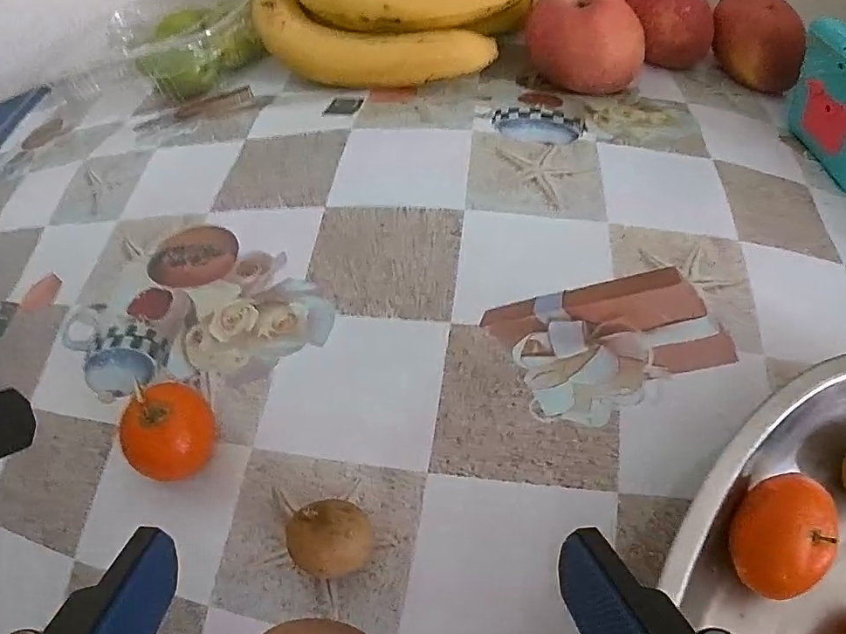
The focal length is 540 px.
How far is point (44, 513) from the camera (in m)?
0.201
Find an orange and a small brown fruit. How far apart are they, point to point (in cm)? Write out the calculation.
Orange: pixel (168, 430), depth ≈ 17.6 cm
Small brown fruit: pixel (328, 537), depth ≈ 15.4 cm
Gap across the image ≈ 6.4 cm
Depth gap = 17.6 − 15.4 = 2.2 cm
Total distance = √(gap across the image² + depth gap²) = √(6.4² + 2.2²) = 6.8 cm
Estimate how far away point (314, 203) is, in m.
0.251
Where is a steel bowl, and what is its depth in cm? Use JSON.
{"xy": [759, 435], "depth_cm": 13.0}
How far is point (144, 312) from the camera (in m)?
0.243
